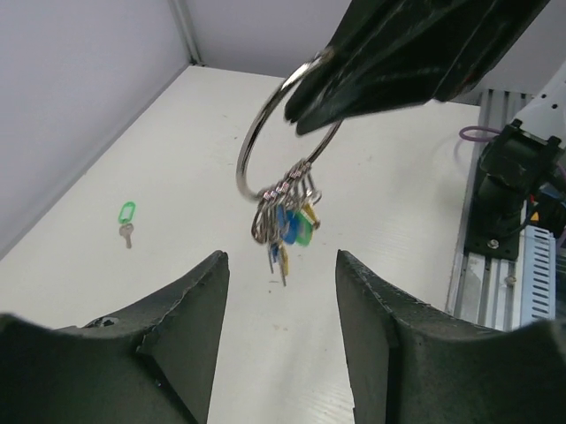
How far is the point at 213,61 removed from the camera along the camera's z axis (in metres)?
0.942

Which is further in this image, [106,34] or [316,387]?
[106,34]

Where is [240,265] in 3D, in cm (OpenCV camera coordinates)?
(-6.5, 7.7, 53.6)

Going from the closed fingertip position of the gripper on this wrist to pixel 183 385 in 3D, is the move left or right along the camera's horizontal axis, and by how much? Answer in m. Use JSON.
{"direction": "left", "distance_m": 0.024}

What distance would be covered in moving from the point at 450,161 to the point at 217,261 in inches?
23.15

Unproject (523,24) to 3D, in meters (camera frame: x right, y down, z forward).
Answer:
(0.105, -0.084, 0.151)

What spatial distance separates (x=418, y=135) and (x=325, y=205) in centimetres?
24.0

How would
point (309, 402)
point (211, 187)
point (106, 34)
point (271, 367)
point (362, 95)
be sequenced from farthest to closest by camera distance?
point (106, 34) > point (211, 187) > point (271, 367) > point (309, 402) > point (362, 95)

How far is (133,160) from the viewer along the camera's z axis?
0.709 m

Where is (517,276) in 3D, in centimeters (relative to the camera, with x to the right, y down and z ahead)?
(32.5, 8.4, 47.5)

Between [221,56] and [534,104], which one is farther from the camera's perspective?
[221,56]

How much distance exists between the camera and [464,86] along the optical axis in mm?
177

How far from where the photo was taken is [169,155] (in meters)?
0.706

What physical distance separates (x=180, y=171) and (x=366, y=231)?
370 millimetres

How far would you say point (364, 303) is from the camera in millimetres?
93

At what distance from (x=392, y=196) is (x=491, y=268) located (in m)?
0.180

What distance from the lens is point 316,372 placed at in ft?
1.419

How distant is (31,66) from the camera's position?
1.932 feet

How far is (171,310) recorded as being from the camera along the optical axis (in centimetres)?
8.2

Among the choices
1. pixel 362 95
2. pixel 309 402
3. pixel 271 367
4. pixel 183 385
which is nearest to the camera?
pixel 183 385

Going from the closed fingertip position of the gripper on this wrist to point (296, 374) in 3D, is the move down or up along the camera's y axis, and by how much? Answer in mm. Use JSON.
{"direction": "down", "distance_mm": 182}

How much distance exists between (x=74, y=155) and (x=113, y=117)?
124mm

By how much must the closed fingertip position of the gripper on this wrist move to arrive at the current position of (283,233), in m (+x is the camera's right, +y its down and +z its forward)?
(0.000, -0.006, 0.076)

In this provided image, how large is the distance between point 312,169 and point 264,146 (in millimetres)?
116

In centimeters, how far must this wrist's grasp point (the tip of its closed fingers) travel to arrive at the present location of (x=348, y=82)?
8.5

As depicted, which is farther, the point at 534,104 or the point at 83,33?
the point at 83,33

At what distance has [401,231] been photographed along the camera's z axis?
53.7cm
